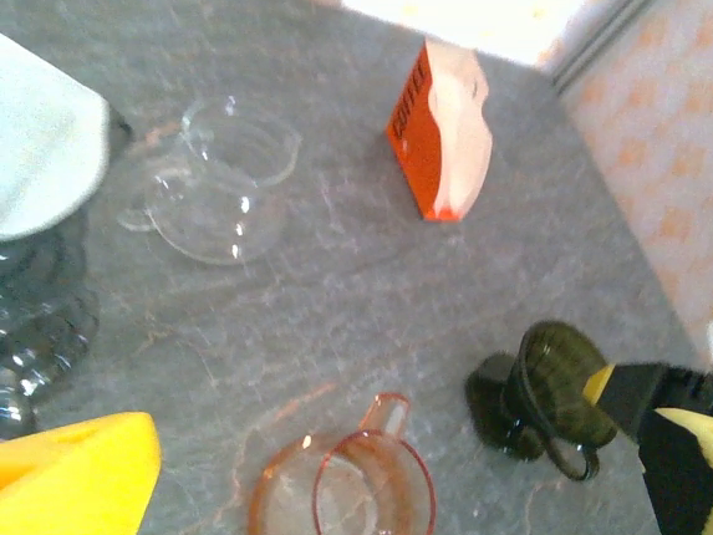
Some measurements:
Query: Aligning with the filter located at column 44, row 143. Lateral correction? Vertical correction? (Unit: cm) Roughly is fine.
Result: I'd say 15 centimeters to the left and 3 centimeters up.
Query: Which way must you shift to be aligned with the dark dripper located at column 548, row 392: left or right?
Result: Going by the photo, right.
Query: How far forward is the filter located at column 44, row 143, measured from the fingertips along where the gripper points? (Unit: cm) Roughly is fine.
Result: I'd say 13 centimeters.
